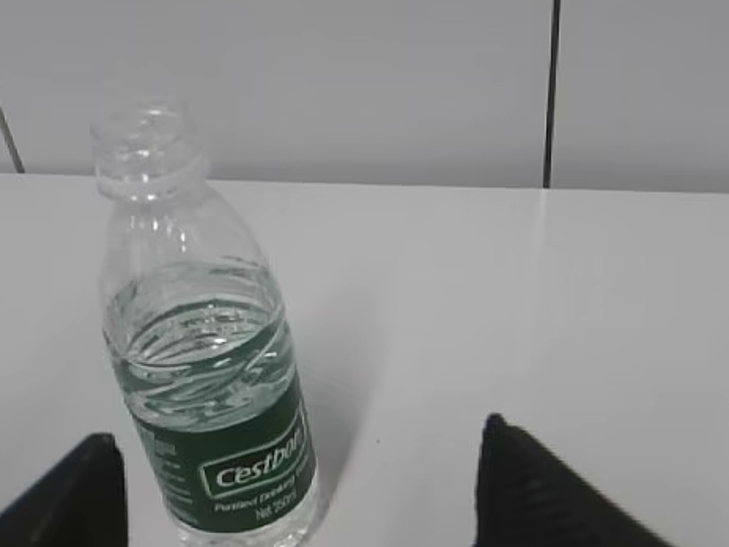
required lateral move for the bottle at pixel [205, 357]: Left
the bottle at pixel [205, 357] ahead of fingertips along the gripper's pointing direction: 4.4 in
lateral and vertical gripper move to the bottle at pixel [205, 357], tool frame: Left: 1.1 in, down: 1.5 in
